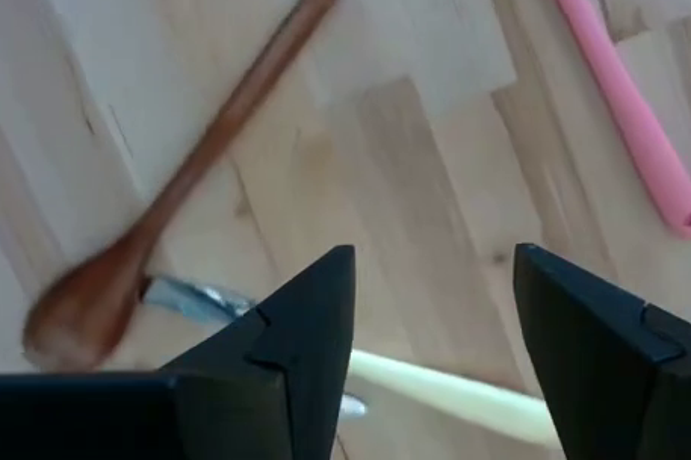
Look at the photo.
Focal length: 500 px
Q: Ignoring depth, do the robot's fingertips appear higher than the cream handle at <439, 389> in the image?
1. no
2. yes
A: 2
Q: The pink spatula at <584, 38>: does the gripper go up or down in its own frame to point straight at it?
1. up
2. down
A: 1
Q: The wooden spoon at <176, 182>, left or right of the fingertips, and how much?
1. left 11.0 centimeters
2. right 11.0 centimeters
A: 1
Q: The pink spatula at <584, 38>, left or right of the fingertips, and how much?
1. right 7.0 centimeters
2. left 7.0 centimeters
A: 1
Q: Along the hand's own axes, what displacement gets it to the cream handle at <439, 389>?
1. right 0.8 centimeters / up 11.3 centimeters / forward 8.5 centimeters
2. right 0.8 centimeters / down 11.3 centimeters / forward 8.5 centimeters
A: 2
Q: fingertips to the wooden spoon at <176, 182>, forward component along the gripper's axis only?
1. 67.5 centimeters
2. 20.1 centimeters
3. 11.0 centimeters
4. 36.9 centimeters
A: 3
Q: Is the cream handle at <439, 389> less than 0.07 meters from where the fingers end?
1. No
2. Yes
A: 1
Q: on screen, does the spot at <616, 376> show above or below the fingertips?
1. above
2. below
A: 2
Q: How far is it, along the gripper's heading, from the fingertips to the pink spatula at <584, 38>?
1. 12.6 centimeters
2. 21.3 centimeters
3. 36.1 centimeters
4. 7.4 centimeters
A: 1
